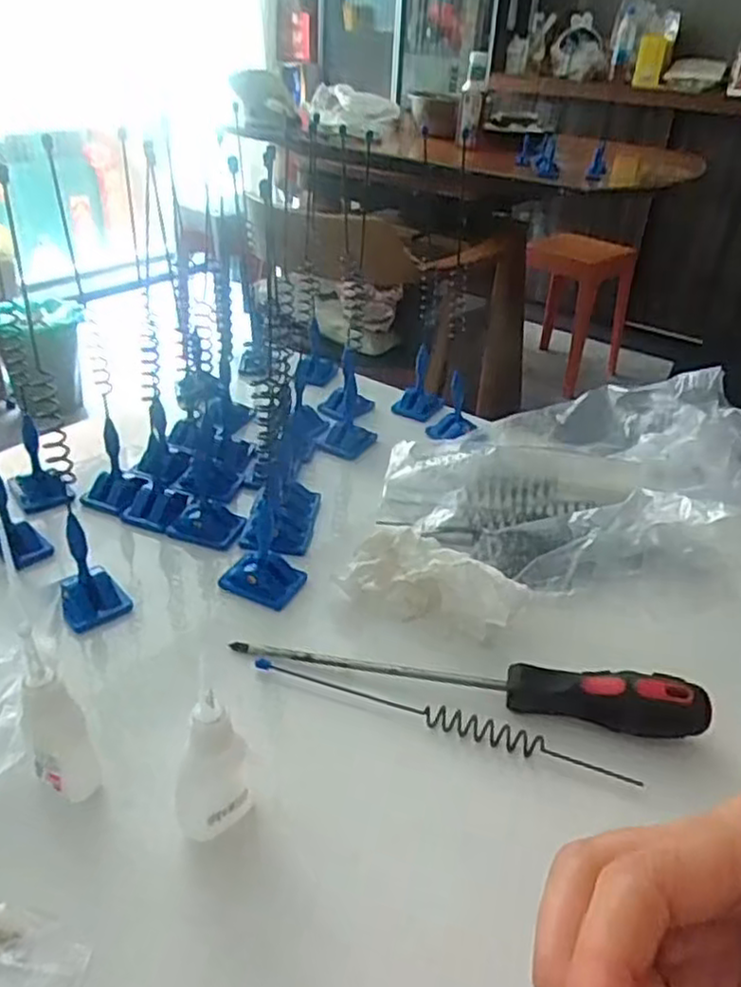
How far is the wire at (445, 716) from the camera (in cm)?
35.1
